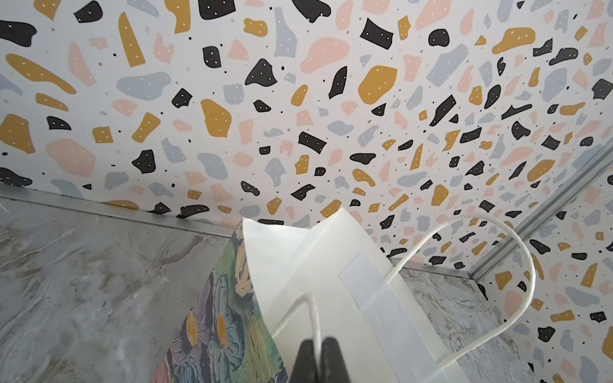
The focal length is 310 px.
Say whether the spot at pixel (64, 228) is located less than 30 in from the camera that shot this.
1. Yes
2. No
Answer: 1. Yes
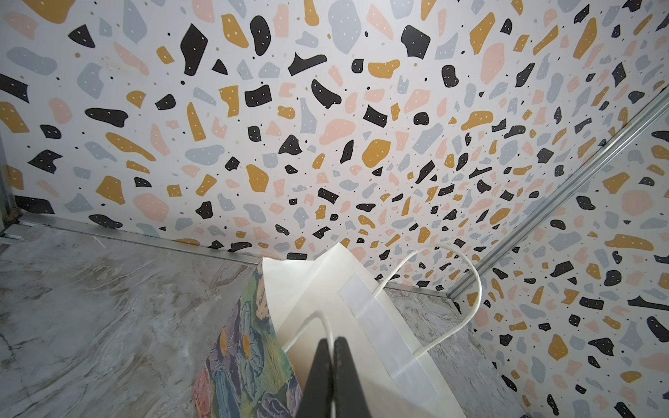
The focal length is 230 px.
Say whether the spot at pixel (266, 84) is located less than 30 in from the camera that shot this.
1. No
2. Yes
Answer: 2. Yes
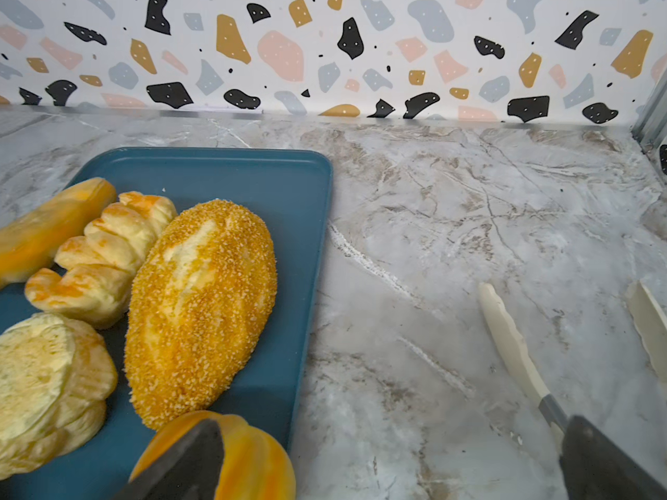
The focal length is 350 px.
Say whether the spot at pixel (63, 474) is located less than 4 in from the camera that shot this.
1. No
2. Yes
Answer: 1. No
